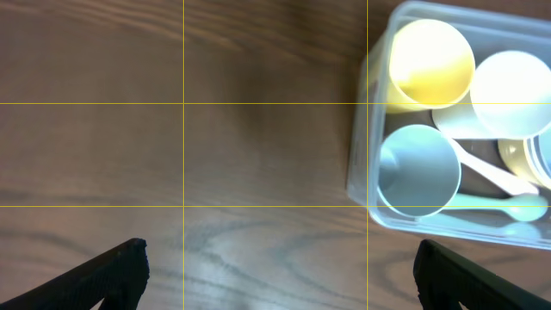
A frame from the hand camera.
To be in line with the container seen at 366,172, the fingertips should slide 7.3 centimeters to the right.
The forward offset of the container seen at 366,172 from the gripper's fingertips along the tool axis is 12.9 centimeters.
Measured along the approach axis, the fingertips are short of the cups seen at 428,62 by 20.2 centimeters.
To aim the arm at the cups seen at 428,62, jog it 14.2 centimeters to the right and 3.6 centimeters up.
